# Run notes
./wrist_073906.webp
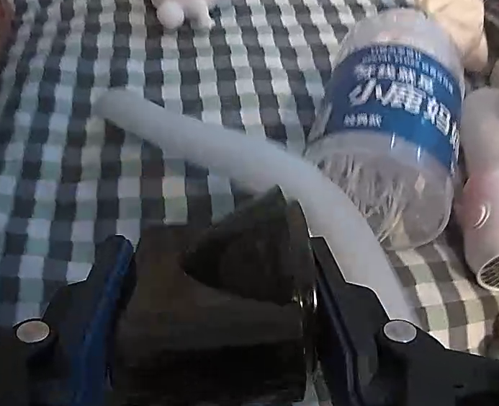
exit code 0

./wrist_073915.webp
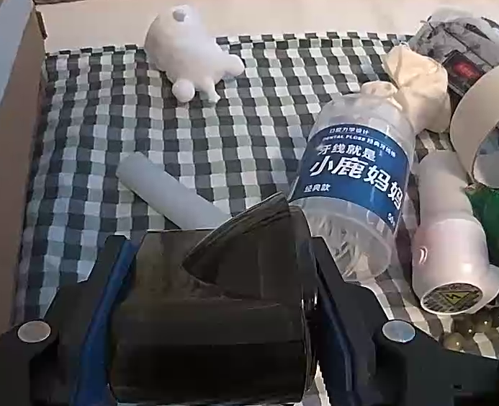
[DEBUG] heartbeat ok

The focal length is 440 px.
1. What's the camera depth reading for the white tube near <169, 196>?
Roughly 25.7 centimetres.
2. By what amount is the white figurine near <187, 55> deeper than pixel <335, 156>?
Roughly 7.9 centimetres.
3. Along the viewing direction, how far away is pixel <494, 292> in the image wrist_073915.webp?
Roughly 20.4 centimetres.
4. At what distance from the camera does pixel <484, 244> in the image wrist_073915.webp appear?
Roughly 21.3 centimetres.
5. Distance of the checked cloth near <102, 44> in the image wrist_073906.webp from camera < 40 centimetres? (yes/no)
Yes.
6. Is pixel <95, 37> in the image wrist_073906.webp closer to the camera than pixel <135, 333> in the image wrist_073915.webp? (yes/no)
No.
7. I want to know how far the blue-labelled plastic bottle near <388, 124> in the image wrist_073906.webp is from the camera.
Roughly 14.0 centimetres.
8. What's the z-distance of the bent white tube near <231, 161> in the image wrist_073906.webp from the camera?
Roughly 17.0 centimetres.
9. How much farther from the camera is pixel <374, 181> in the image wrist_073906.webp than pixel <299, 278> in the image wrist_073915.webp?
4.4 centimetres.
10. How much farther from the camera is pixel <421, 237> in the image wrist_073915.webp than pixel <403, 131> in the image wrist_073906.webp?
8.8 centimetres.
